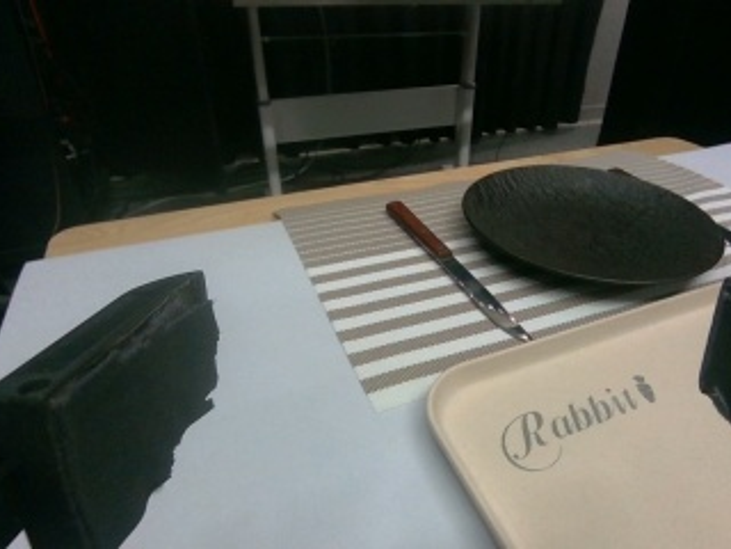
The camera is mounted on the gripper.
Question: Checking: how far is the spot at x=499, y=424 from my camera right now? Give it in cm. Round it. Tell me briefly.
Answer: Its depth is about 25 cm.

Question: Checking: how far is the spot at x=611, y=341 from my camera right now? Give it in cm. Round it. Tell me briefly.
Answer: Its depth is about 29 cm.

Question: Checking: how far is the spot at x=186, y=110 from my camera right now? Give it in cm. Round it. Tell me briefly.
Answer: Its depth is about 162 cm.

Question: Checking: how far is the spot at x=647, y=298 from my camera right now? Give it in cm. Round it. Tell me briefly.
Answer: Its depth is about 33 cm.

Question: Checking: how far is the spot at x=334, y=467 from my camera right now? Give it in cm. Round it. Tell me briefly.
Answer: Its depth is about 24 cm.

Question: Checking: how far is the spot at x=412, y=62 from my camera right now? Give it in cm. Round it. Tell me briefly.
Answer: Its depth is about 208 cm.

Question: I'd like the distance from the camera to the spot at x=551, y=216. Give it in cm. Round it. Tell me briefly.
Answer: 42 cm from the camera.

